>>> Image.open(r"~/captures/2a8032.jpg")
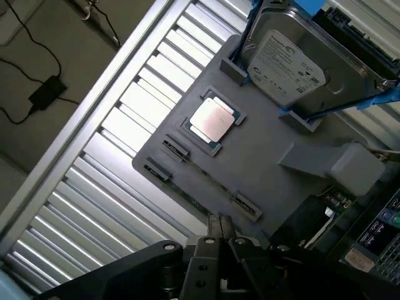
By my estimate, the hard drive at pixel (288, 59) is 20 centimeters from the camera.
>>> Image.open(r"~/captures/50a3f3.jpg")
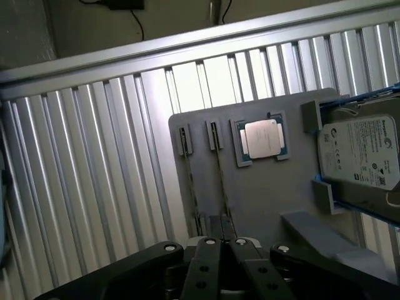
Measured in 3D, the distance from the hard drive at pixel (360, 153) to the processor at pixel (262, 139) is 10 centimeters.
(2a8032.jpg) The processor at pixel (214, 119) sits 29 centimeters from the camera.
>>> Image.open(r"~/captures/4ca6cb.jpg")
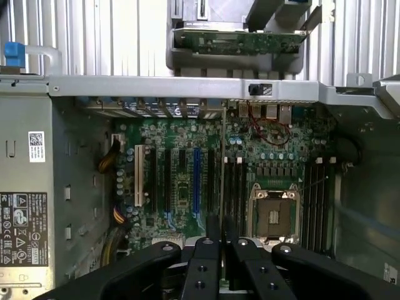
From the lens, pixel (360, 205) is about 32 centimeters away.
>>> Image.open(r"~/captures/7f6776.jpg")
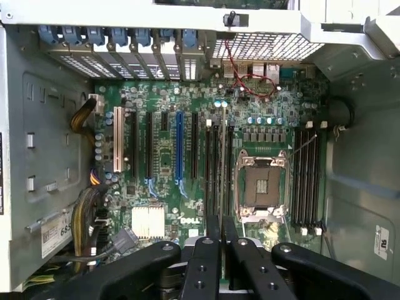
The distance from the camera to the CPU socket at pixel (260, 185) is 35 centimeters.
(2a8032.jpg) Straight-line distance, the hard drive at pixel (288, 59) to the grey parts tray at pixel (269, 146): 12 centimeters.
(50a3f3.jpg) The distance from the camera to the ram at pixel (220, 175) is 30 centimeters.
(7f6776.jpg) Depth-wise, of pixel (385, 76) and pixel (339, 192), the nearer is pixel (385, 76).
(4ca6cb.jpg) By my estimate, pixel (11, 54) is 20 centimeters from the camera.
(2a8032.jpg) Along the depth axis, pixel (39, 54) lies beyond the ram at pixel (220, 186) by 84 centimeters.
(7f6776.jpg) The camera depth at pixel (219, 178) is 34 centimeters.
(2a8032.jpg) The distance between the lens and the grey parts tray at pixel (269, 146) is 30 centimeters.
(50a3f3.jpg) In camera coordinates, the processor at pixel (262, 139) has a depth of 29 centimeters.
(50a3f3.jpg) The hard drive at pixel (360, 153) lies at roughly 22 centimeters from the camera.
